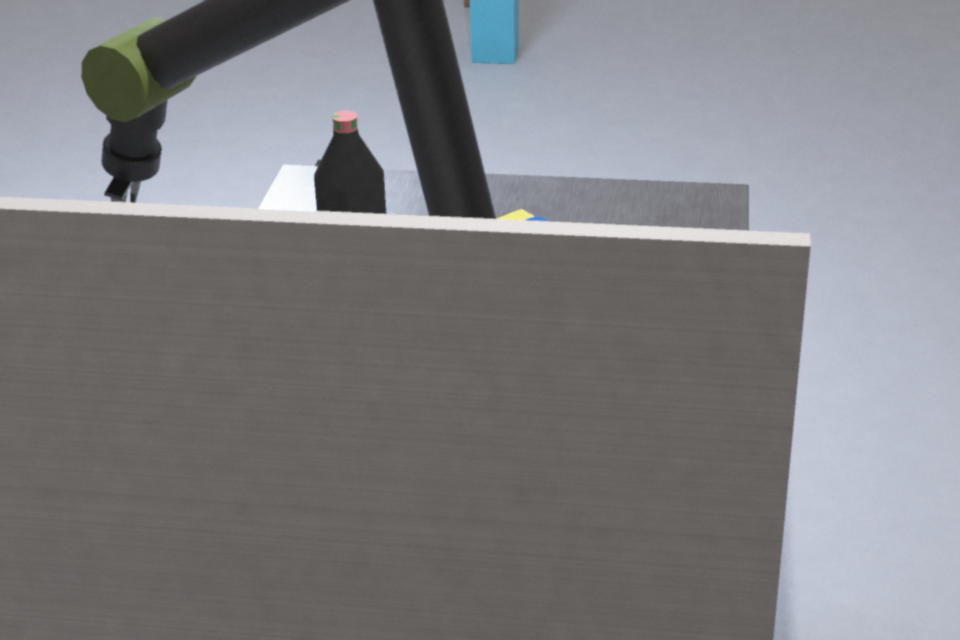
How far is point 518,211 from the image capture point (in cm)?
235.4

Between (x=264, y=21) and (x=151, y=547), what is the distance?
613 mm

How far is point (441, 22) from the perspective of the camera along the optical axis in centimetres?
168.4

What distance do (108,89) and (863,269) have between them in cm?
217.3

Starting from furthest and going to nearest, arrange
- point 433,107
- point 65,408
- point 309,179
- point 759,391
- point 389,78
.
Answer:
point 389,78 > point 309,179 > point 433,107 > point 65,408 > point 759,391

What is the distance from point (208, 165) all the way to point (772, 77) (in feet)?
5.277

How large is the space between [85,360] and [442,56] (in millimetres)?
549

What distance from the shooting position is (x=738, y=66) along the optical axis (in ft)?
15.234

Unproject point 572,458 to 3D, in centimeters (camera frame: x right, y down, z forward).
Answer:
(7.6, 11.3, 132.2)

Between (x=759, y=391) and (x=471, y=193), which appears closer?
(x=759, y=391)

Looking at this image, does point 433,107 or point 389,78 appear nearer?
point 433,107

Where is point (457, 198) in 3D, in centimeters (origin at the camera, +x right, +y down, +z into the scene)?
(-2.4, -13.2, 174.7)

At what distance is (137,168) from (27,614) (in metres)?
0.648

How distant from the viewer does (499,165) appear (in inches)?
161.99

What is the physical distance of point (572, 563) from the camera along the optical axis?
1378 mm

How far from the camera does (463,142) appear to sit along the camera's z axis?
1729mm

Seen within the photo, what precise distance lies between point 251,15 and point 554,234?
2.184 ft

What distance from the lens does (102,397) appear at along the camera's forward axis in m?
1.357

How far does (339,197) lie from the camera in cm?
197.2

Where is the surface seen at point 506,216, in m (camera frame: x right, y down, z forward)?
(0.038, -0.150, 2.341)

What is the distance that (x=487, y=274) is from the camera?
124.3 cm

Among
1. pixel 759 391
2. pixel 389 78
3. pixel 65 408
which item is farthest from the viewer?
pixel 389 78

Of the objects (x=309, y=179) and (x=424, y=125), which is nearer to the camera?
(x=424, y=125)
